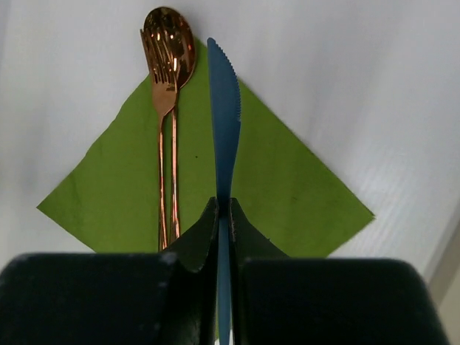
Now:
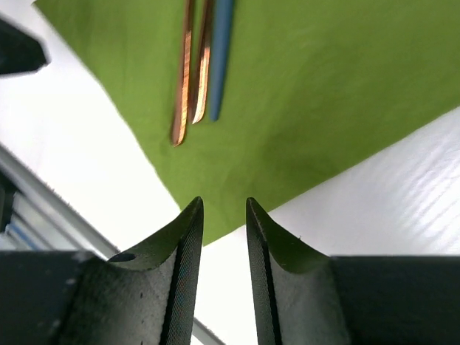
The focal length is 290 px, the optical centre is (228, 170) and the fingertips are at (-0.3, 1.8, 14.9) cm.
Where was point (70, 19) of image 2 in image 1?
[66, 211]
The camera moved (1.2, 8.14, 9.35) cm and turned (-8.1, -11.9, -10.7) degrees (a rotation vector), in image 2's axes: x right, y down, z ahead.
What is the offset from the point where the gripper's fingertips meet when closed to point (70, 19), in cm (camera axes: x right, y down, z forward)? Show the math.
Match in image 1: (66, 211)
Lens distortion: small
Corrected for the turn = (66, 211) rotated by (8.1, 11.9, 10.7) degrees = (137, 145)
Parallax in y = 145 - 19 = 126 px
Pixels from centre = 145 - 170 = -25 px
Depth = (focal length * move down - pixels from centre * move ahead) / parallax = (290 * 8.14 - (-25) * 9.35) / 126 = (2360.6 - (-233.75)) / 126 = 2594.35 / 126 = 20.6 cm
Right of the camera: about -11.4 cm
Down from the camera: about -10.9 cm
Offset = (right, down, depth) - fingertips = (-11.4, -10.9, 20.6) - (-0.3, 1.8, 14.9) = (-11.1, -12.7, 5.7) cm
Would the fingertips close on that exact spot? no
